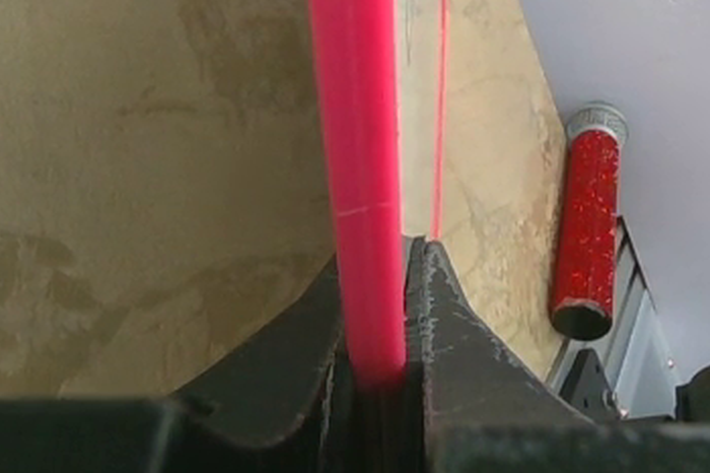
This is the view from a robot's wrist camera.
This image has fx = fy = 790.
Prompt: To grasp the red cylinder at pixel x=581, y=301, what opening width is needed? A rough figure will do.
Response: 39 millimetres.

